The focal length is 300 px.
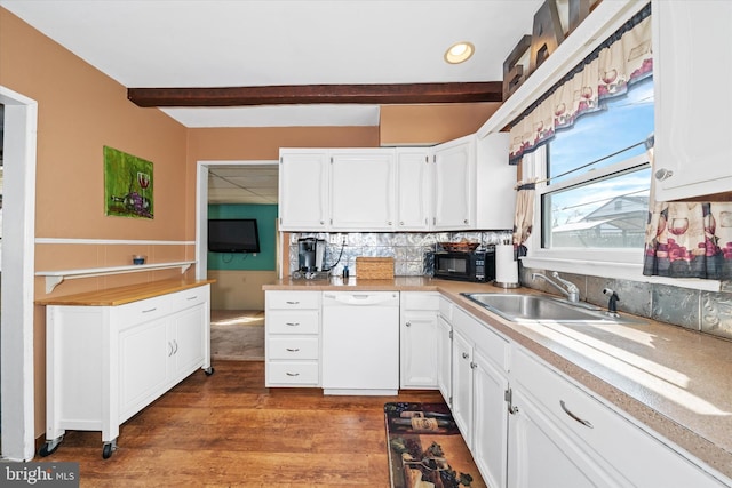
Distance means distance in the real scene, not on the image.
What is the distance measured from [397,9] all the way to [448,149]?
115cm

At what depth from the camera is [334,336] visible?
234 cm

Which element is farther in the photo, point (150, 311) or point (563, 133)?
point (150, 311)

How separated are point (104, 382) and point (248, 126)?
8.41ft

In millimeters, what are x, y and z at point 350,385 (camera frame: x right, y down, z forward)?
(-120, 1106, 2334)

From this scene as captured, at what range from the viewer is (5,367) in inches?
66.2

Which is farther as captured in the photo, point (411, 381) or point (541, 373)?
point (411, 381)

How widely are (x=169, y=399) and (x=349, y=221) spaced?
6.55ft

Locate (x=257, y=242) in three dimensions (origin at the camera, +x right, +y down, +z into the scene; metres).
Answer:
(-2.42, -0.03, 6.69)

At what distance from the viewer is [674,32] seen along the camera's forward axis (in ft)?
2.61

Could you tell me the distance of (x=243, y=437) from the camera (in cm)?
188

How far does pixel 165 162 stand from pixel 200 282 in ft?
4.20

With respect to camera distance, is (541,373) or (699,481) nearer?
(699,481)

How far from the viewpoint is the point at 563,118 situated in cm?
156

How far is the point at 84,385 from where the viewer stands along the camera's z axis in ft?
5.69

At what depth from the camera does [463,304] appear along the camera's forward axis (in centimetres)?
170

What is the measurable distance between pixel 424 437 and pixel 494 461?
66 cm

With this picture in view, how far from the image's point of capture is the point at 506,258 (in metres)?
2.16

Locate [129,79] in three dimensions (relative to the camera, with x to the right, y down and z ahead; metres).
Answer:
(-1.86, -1.29, 2.35)

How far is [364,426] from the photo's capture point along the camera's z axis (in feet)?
6.52

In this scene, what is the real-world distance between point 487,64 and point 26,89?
2886 mm

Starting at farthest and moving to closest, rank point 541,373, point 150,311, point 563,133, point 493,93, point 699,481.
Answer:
point 493,93 → point 150,311 → point 563,133 → point 541,373 → point 699,481

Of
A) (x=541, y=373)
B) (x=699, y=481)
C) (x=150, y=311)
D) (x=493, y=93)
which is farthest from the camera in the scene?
(x=493, y=93)
